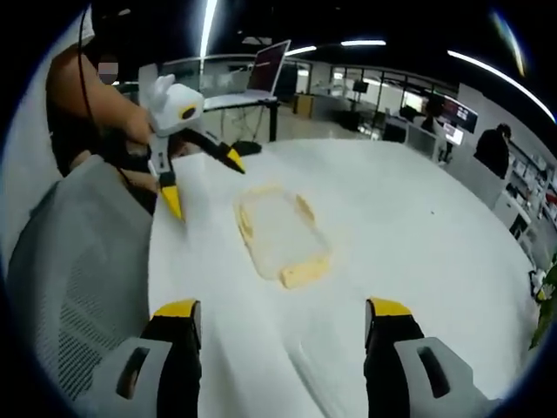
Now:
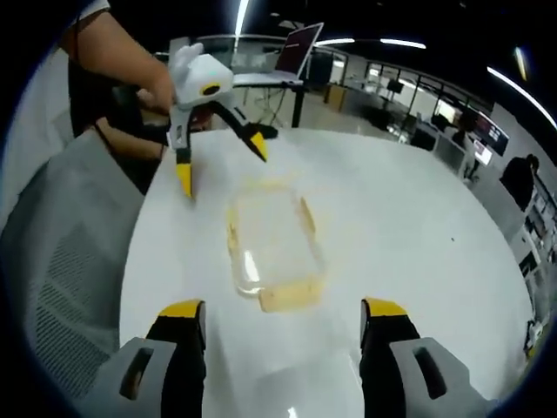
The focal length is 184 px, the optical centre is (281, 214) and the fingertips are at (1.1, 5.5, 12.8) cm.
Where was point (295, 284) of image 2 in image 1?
[307, 262]
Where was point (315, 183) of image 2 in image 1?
[304, 184]
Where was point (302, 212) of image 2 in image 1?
[300, 206]
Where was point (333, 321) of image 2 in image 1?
[345, 290]
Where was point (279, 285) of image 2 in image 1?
[295, 264]
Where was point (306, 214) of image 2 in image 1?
[304, 207]
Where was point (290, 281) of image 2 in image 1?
[302, 260]
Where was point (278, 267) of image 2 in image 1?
[290, 252]
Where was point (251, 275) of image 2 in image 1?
[268, 261]
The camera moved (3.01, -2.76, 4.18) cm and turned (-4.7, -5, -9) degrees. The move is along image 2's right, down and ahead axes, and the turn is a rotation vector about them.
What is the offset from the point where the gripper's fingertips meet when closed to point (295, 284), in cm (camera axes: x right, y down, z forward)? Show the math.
Same point in image 1: (307, 262)
Lens distortion: small
With the camera's turn undone = (307, 262) rotated by (4.7, 5, 9) degrees = (316, 251)
Parallax in y = 251 - 284 = -33 px
Pixels from centre = 251 - 214 = 37 px
Depth = (focal length · move down - pixels from centre · move ahead) / parallax = (184 · (-2.76) - 37 · 4.18) / (-33) = (-507.84 - 154.66) / (-33) = -662.5 / (-33) = 20.1 cm
Right of the camera ≈ 1.6 cm
Down from the camera ≈ 8.0 cm
Offset = (right, down, depth) - fingertips = (1.6, 8.0, 20.1) - (1.1, 5.5, 12.8) = (0.5, 2.5, 7.3) cm
Between the fingers? no
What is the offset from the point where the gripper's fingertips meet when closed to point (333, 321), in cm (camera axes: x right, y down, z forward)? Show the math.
Same point in image 1: (345, 290)
Lens distortion: too large to triangulate
Depth ≈ 16.6 cm
Right of the camera ≈ 5.5 cm
Down from the camera ≈ 11.4 cm
Offset = (right, down, depth) - fingertips = (5.5, 11.4, 16.6) - (1.1, 5.5, 12.8) = (4.4, 5.9, 3.8) cm
Between the fingers? no
